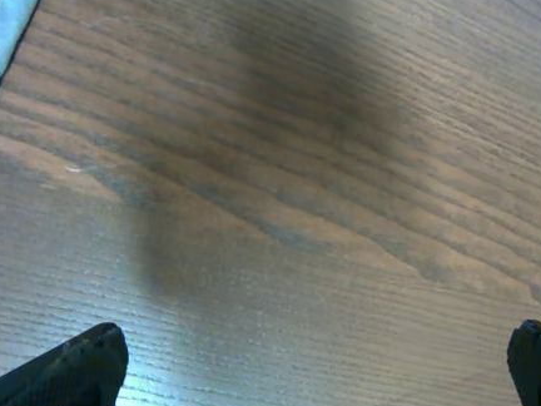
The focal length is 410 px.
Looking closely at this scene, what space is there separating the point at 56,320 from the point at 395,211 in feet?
0.568

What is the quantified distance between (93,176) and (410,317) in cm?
17.7

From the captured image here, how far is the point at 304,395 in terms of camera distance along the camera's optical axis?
0.204m

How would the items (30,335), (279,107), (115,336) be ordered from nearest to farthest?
1. (115,336)
2. (30,335)
3. (279,107)

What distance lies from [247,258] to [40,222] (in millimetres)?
93

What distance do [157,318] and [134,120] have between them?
9.4cm

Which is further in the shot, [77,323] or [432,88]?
[432,88]

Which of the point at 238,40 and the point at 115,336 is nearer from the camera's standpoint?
the point at 115,336

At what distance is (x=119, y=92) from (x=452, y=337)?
22.0 centimetres

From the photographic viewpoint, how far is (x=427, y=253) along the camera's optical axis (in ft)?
0.738

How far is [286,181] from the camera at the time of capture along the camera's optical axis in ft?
0.705

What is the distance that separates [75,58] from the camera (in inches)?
7.99

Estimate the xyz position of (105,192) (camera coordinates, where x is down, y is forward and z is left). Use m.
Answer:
(-0.005, 0.199, 0.075)

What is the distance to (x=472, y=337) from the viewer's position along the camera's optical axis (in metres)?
0.224

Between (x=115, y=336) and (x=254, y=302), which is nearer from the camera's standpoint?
(x=115, y=336)

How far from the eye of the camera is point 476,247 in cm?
23.1

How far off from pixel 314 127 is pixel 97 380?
16.5 cm

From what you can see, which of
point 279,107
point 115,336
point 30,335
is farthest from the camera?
point 279,107

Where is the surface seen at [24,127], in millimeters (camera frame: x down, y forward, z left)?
(-34, 196, 109)

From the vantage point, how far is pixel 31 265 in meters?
0.190

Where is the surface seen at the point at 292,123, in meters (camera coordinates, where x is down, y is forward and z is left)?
(-0.043, 0.219, -0.012)

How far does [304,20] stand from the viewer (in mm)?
227

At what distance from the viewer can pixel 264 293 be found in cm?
20.6
